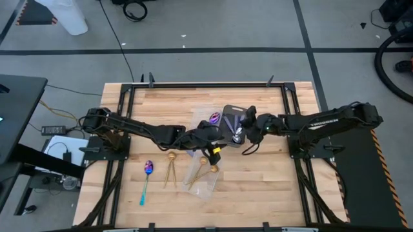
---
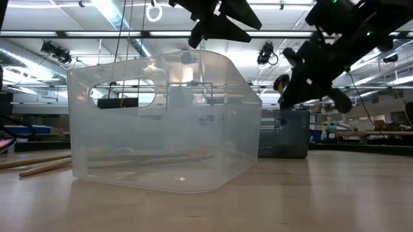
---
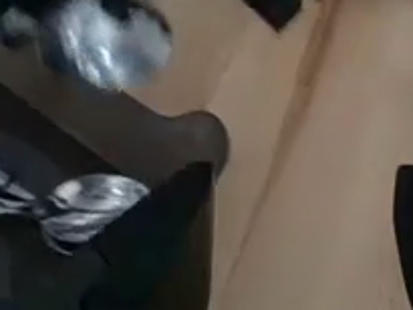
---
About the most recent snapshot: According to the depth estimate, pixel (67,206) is 301 mm from the camera.
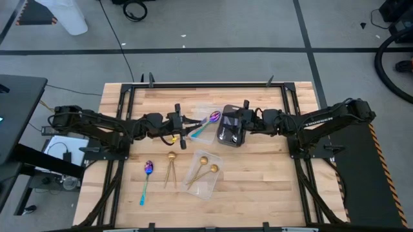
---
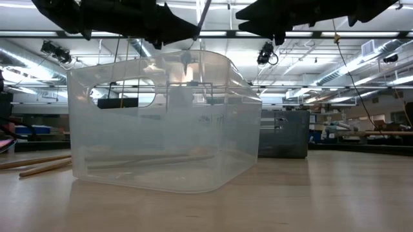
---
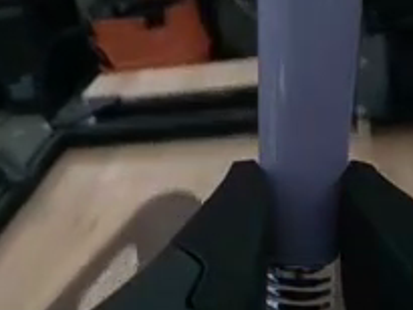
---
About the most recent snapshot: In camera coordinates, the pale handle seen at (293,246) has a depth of 100 mm.
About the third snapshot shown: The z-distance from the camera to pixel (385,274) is 327 mm.
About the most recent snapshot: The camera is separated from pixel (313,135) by 93 mm.
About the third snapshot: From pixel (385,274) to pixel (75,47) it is 189 mm.
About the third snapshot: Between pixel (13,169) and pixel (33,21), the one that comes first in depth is pixel (33,21).
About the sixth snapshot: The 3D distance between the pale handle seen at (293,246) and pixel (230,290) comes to 36 mm.
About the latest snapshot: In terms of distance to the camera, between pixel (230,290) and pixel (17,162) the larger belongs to pixel (17,162).
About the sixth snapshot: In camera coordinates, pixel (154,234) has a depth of 410 mm.
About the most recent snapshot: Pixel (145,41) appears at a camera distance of 2568 mm.
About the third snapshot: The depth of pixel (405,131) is 379 mm.
